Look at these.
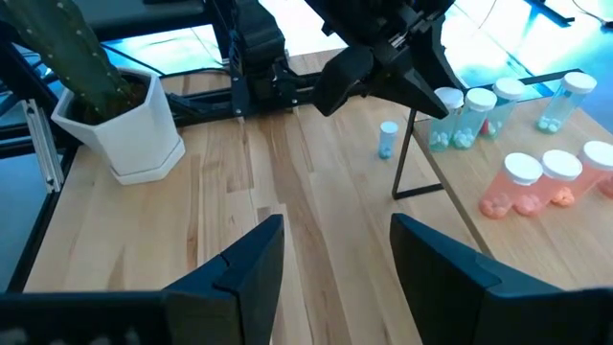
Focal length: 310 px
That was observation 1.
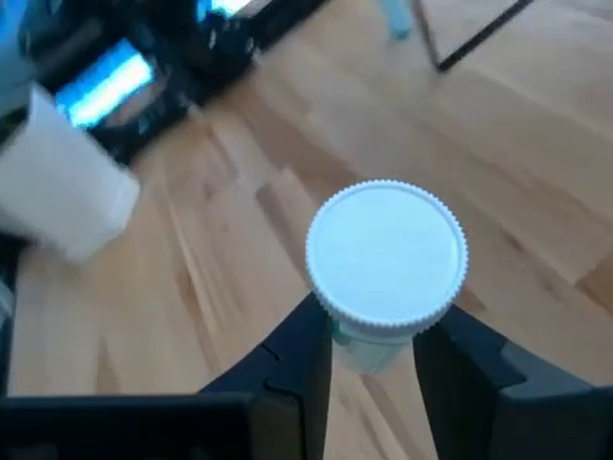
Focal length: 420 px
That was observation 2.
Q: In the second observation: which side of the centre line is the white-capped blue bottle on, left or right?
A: Right
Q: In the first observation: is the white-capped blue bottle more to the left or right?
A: Right
